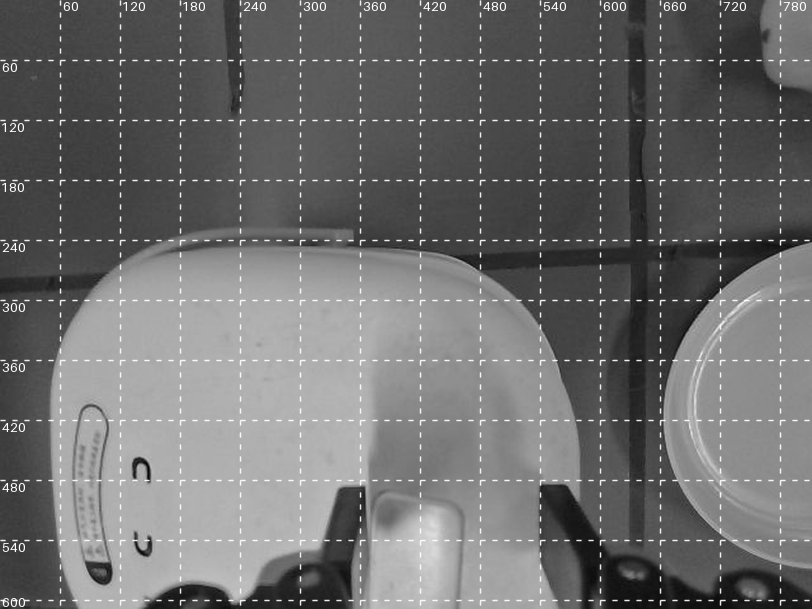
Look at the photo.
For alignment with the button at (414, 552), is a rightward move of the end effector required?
no
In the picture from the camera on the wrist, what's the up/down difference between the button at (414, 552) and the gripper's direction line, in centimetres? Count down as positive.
+1.0
